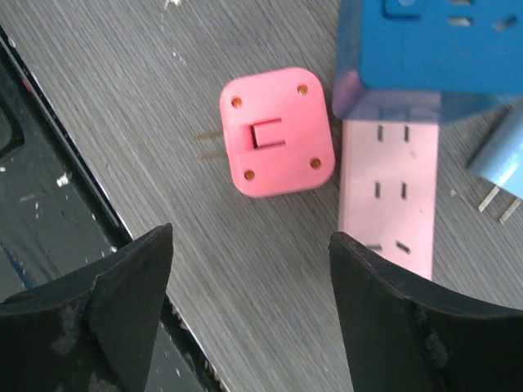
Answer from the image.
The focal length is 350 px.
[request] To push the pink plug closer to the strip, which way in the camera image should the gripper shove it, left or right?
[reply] right
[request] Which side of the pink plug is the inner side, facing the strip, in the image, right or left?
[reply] right
